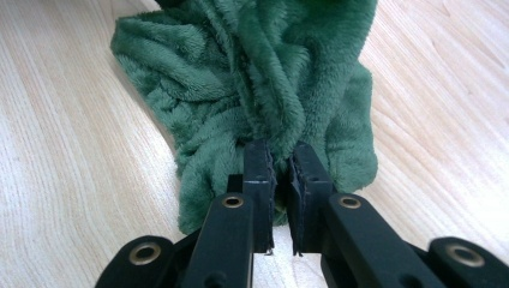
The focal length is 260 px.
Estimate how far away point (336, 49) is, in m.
0.100
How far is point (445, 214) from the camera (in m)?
0.171
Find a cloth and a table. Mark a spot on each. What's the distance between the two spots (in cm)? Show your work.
Cloth: pixel (258, 72), depth ≈ 11.0 cm
Table: pixel (65, 180), depth ≈ 13.6 cm
Gap in the image plane ≈ 11.3 cm
Depth gap = 13.6 - 11.0 = 2.6 cm
Distance = √(gap in the image plane² + depth gap²) = √(11.3² + 2.6²) = 11.6 cm
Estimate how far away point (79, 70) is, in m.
0.163
